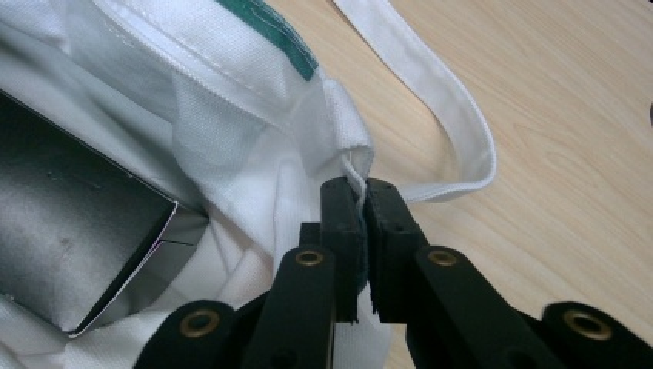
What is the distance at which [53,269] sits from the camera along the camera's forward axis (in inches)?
3.90

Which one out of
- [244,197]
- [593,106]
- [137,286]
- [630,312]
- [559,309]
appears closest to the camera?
[559,309]

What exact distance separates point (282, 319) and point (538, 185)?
197 millimetres

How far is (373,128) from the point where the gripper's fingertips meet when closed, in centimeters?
8.9

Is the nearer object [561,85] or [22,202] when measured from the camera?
[22,202]

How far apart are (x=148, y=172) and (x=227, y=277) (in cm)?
6.4

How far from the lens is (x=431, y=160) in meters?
0.191

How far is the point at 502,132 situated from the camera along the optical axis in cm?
20.3

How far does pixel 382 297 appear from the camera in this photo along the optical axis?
8.0cm

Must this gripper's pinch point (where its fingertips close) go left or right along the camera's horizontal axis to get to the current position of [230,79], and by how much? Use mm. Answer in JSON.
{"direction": "left", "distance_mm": 34}

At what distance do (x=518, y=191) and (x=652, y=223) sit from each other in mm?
89

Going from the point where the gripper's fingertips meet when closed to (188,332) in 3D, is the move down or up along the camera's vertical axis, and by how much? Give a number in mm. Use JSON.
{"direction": "down", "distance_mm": 17}

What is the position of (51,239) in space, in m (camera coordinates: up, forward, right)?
(-0.017, 0.101, -0.083)

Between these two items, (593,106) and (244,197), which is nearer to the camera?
(244,197)

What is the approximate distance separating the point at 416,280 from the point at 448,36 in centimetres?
19.6

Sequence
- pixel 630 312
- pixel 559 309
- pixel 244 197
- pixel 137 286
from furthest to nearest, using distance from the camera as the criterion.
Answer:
pixel 630 312
pixel 244 197
pixel 137 286
pixel 559 309

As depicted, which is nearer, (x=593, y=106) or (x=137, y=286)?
(x=137, y=286)

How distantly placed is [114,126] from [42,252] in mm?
86

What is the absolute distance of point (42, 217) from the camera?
0.102 m

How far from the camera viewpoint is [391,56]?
20.3 centimetres

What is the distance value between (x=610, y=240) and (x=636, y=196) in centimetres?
3.8

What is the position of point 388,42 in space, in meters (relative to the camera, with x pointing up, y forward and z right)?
(0.087, 0.203, 0.038)

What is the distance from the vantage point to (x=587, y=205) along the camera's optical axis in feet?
0.654

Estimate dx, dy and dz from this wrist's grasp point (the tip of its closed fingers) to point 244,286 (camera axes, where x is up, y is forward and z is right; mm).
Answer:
(-37, 29, -43)

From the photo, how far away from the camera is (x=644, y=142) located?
218 mm

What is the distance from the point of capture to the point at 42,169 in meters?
0.105

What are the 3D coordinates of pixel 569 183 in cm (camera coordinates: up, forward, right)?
(0.0, 20.1, 14.7)
